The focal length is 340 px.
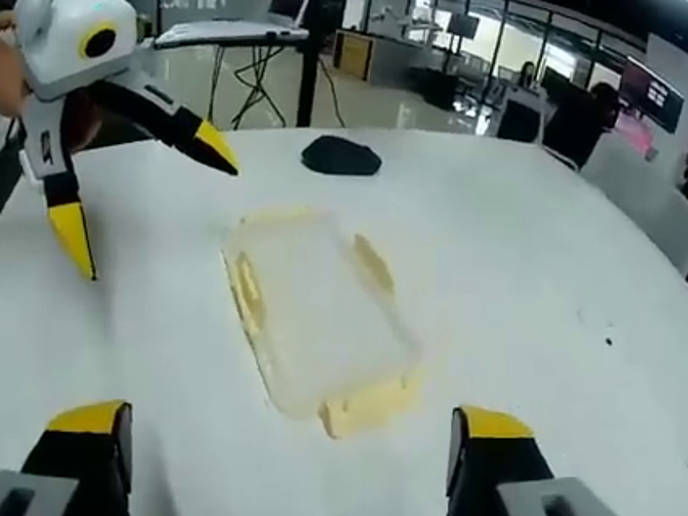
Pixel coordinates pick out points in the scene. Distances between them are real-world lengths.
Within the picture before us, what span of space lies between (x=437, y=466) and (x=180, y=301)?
0.21m

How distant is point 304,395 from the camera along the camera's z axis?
19.6 centimetres

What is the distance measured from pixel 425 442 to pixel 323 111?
10.135 feet

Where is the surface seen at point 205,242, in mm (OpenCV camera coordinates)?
(-120, -13, 278)

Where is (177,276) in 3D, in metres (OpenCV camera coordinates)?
(-0.128, 0.016, 0.241)

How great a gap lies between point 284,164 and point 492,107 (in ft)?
14.72

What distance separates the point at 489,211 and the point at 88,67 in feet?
1.55

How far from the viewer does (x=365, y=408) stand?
197 millimetres

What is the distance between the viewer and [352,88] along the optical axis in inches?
152.87

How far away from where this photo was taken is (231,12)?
11.881 feet

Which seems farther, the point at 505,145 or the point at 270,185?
the point at 505,145

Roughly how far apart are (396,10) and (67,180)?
20.068 feet

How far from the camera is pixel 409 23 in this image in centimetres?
434.8

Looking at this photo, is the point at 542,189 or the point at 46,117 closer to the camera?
the point at 46,117

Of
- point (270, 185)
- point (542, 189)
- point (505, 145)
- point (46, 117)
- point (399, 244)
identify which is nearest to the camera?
point (46, 117)

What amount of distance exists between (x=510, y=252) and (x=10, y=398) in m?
0.49

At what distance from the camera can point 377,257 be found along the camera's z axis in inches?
10.28

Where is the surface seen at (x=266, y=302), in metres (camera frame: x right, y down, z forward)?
(-0.056, 0.033, 0.244)

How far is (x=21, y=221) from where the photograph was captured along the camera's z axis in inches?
9.14

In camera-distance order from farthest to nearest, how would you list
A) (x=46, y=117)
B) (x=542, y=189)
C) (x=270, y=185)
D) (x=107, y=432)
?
(x=542, y=189)
(x=270, y=185)
(x=46, y=117)
(x=107, y=432)

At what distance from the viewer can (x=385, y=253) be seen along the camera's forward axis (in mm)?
321

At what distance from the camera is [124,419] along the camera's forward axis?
0.275 feet

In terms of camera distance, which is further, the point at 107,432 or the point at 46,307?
the point at 46,307
